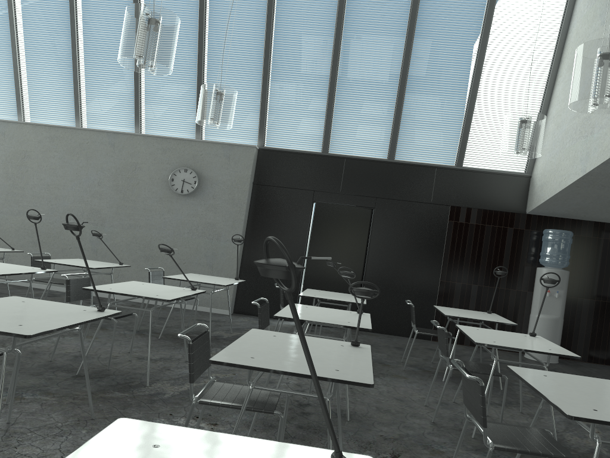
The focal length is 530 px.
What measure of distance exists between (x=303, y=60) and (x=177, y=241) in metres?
3.25

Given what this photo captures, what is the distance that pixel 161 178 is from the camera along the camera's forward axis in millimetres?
7988

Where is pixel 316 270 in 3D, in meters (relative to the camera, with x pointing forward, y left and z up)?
(7.69, -0.17, -0.60)

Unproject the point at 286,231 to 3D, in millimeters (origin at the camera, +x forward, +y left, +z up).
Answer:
(7952, 274, -31)

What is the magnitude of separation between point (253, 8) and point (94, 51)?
2565mm

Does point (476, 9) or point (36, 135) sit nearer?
point (476, 9)

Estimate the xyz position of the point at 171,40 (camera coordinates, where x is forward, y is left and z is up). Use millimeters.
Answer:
(3580, 902, 1274)

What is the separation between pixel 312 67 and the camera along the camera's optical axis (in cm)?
767

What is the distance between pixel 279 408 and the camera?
12.4ft

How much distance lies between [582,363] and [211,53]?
22.6 ft

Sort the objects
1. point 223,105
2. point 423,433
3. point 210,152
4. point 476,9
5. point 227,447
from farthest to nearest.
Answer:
point 210,152, point 476,9, point 223,105, point 423,433, point 227,447

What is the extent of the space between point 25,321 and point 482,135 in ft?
21.6

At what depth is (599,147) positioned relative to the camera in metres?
5.42

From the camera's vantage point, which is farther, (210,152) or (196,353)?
(210,152)

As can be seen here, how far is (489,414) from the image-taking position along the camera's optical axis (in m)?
4.29

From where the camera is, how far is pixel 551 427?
4125 millimetres

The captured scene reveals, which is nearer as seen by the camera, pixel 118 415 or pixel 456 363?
pixel 456 363

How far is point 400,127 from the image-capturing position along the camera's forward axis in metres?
7.68

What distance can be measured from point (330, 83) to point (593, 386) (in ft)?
19.2

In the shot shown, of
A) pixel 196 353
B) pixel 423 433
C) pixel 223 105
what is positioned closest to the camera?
pixel 196 353

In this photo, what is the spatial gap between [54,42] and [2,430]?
22.8 feet

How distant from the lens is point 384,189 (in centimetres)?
781

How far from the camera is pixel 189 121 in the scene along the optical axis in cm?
813
